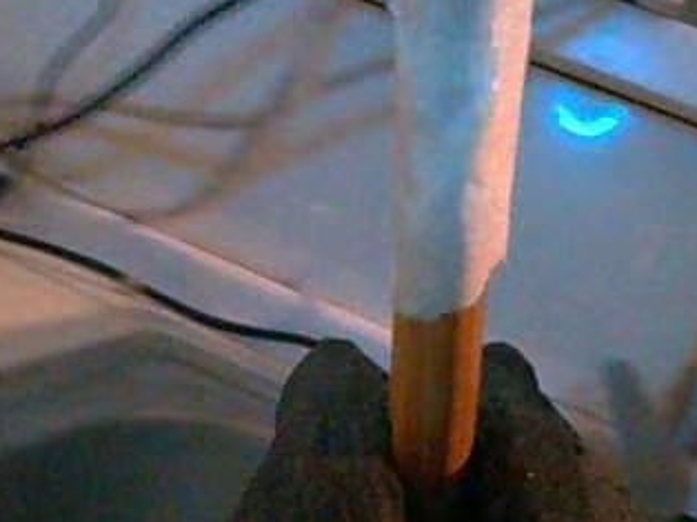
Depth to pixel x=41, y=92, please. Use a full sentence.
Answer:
From the viewpoint of this photo, pixel x=41, y=92 is 513 mm away.
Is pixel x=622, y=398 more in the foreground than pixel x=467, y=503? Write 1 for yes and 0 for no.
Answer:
0
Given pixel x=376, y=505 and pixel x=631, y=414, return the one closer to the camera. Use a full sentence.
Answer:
For pixel x=376, y=505 versus pixel x=631, y=414, closer to the camera is pixel x=376, y=505.
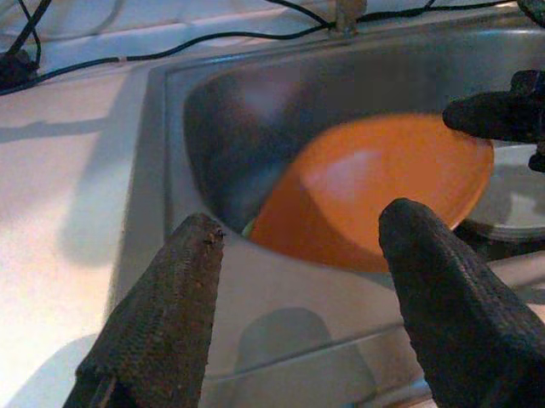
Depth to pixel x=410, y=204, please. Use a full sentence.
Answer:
From the viewpoint of this photo, pixel x=410, y=204 is 92 mm away.
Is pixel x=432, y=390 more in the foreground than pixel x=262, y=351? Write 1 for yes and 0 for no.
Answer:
1
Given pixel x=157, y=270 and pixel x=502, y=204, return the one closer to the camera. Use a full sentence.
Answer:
For pixel x=157, y=270 versus pixel x=502, y=204, closer to the camera is pixel x=157, y=270.
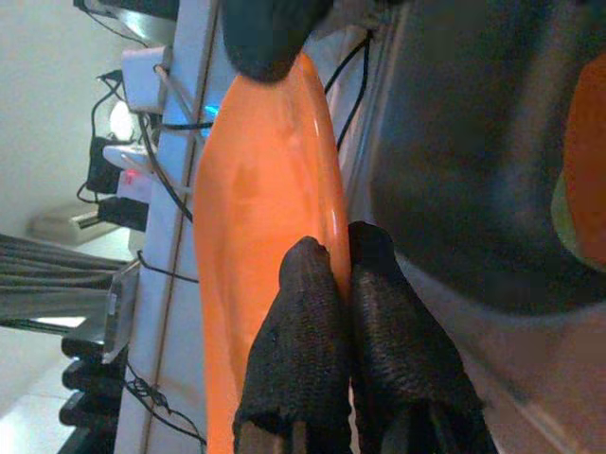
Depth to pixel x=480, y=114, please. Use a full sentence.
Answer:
From the viewpoint of this photo, pixel x=480, y=114 is 410 mm away.
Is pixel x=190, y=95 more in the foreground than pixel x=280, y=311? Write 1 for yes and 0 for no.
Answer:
0
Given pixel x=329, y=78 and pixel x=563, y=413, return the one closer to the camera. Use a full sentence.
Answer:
For pixel x=329, y=78 versus pixel x=563, y=413, closer to the camera is pixel x=563, y=413.
